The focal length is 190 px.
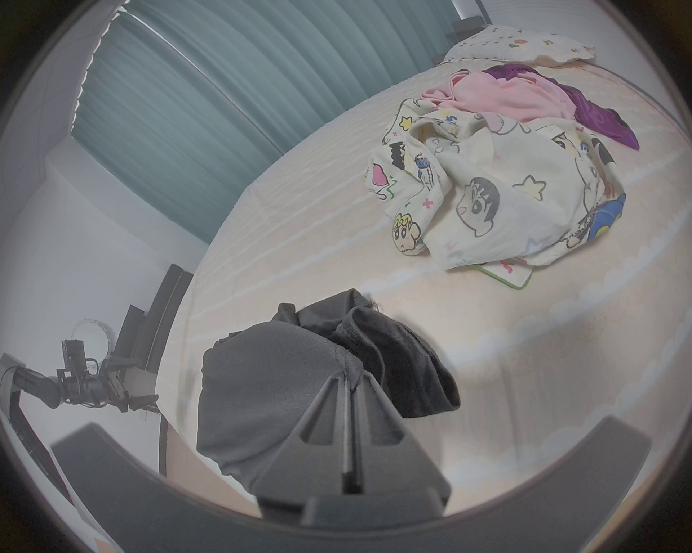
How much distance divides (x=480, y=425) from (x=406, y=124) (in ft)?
1.129

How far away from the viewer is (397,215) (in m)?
0.177

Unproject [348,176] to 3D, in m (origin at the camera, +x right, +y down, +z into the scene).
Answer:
(0.005, -0.192, 0.331)

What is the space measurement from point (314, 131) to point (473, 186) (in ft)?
5.083

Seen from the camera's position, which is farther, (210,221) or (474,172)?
(210,221)

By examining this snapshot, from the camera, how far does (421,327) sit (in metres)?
0.135

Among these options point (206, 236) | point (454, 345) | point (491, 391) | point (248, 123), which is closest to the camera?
point (491, 391)

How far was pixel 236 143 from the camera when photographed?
1204 millimetres

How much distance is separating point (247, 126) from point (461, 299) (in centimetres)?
176.3

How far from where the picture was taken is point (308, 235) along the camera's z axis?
29.6 cm

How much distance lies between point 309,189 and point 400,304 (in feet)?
1.195

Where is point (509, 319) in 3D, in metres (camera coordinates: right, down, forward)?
(0.112, 0.029, 0.102)

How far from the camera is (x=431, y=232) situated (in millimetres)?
138

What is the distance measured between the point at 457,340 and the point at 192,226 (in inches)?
105.67

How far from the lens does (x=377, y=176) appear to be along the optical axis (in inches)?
7.90

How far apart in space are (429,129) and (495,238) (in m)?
0.113

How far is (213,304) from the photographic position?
40.8 cm

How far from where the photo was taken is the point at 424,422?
0.320ft

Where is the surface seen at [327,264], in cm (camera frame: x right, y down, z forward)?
(-2.4, -1.6, 23.4)

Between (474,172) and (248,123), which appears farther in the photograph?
(248,123)

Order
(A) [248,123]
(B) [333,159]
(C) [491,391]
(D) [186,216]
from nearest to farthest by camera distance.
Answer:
1. (C) [491,391]
2. (B) [333,159]
3. (A) [248,123]
4. (D) [186,216]

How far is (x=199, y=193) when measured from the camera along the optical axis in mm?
1525
